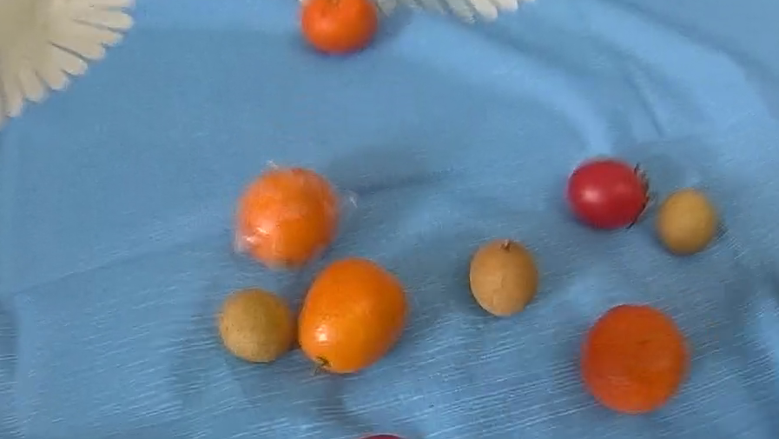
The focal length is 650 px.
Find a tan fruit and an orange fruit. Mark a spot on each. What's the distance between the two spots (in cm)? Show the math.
Tan fruit: at (257, 326), depth ≈ 22.4 cm
Orange fruit: at (353, 314), depth ≈ 21.4 cm
Difference across the image ≈ 3.5 cm
Depth difference = 22.4 − 21.4 = 1.0 cm
Straight-line distance = √(difference across the image² + depth difference²) = √(3.5² + 1.0²) = 3.6 cm
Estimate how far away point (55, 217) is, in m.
0.268
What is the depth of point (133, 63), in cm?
31.5
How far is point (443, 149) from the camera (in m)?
0.280
